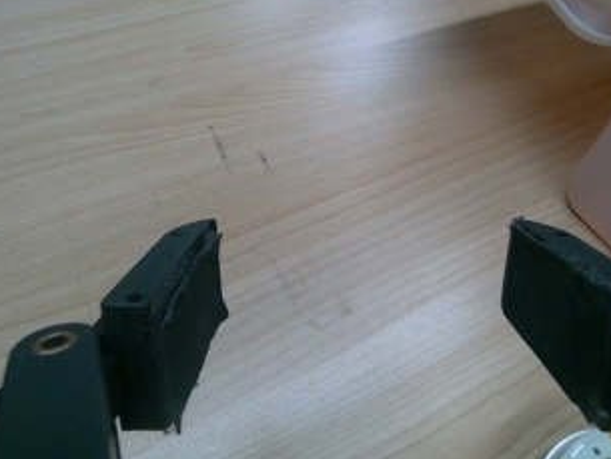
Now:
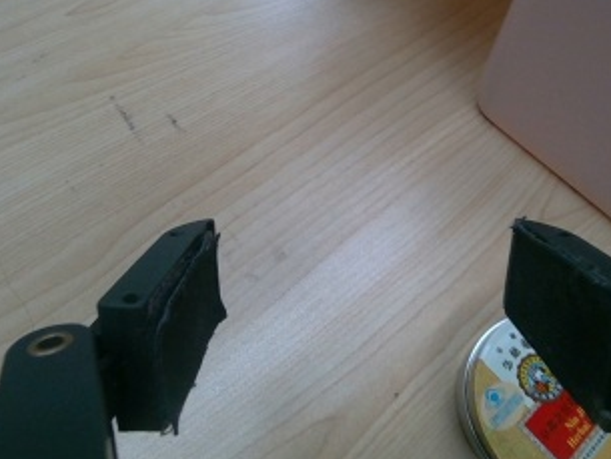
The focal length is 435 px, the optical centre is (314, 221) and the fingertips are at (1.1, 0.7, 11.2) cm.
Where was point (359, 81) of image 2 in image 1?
[448, 154]
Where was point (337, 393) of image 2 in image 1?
out of view
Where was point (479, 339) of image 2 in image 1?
[553, 447]
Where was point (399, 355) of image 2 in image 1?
[458, 444]
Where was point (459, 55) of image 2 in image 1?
[552, 146]
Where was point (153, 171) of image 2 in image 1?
[235, 201]
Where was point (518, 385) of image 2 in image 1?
out of view
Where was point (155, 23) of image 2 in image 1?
[262, 69]
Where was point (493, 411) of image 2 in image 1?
out of view
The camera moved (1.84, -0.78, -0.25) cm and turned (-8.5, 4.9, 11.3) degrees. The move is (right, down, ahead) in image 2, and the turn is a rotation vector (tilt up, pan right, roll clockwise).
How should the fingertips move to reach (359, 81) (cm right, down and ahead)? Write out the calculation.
In image 1: (448, 154)
Lens distortion: small
Without the rotation = (448, 154) rotated by (8.5, -4.9, -11.3) degrees = (390, 66)
Parallax in x = 390 - 359 = 31 px
Pixels from centre = 390 - 314 = 76 px
Depth = (focal length · move right - pixels from centre · move ahead) / parallax = (435 · 1.84 - 76 · (-0.25)) / 31 = (800.4 - (-19)) / 31 = 819.4 / 31 = 26.4 cm
Right of the camera = (x - centre x) · depth / focal length = (359 - 314) · 26.4 / 435 = 2.7 cm
Down from the camera = (y - centre y) · depth / focal length = (81 - 221) · 26.4 / 435 = -8.5 cm
Offset = (right, down, depth) - fingertips = (2.7, -8.5, 26.4) - (1.1, 0.7, 11.2) = (1.6, -9.2, 15.2) cm
If I closed now, would that point be between the fingertips? no
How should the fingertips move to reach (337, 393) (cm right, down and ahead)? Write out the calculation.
In image 1: out of view, so can't triangulate
Depth by eye ≈ 17.9 cm
Right of the camera = (x - centre x) · depth / focal length = (337 - 314) · 17.9 / 435 = 0.9 cm
Down from the camera = (y - centre y) · depth / focal length = (393 - 221) · 17.9 / 435 = 7.1 cm
Offset = (right, down, depth) - fingertips = (0.9, 7.1, 17.9) - (1.1, 0.7, 11.2) = (-0.2, 6.4, 6.7) cm
If I closed now, would that point be between the fingertips? no
